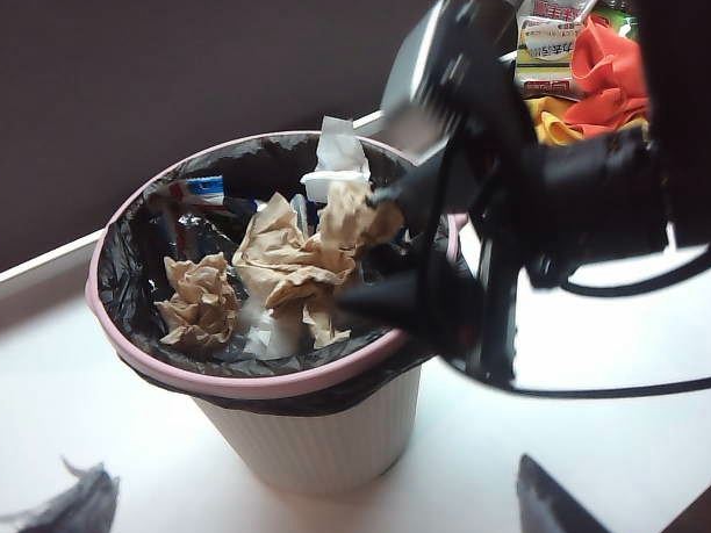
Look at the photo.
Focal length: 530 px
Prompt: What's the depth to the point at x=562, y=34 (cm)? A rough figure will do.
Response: 81 cm

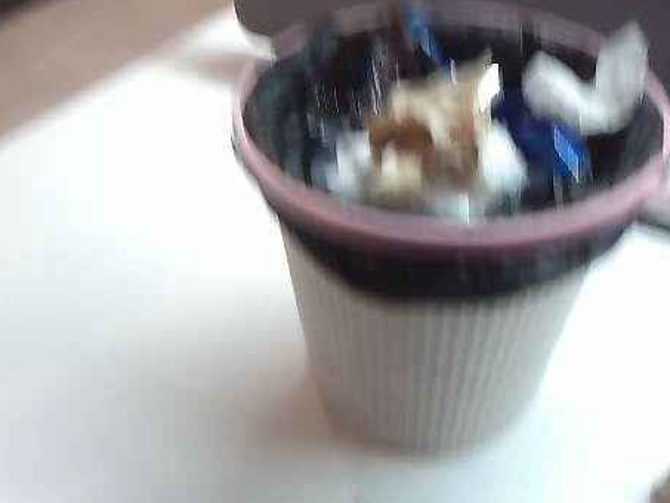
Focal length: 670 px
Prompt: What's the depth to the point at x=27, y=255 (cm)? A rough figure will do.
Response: 70 cm

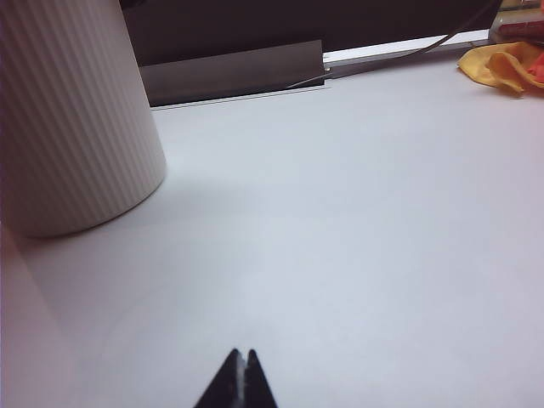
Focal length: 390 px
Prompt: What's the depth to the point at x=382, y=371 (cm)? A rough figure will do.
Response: 23 cm

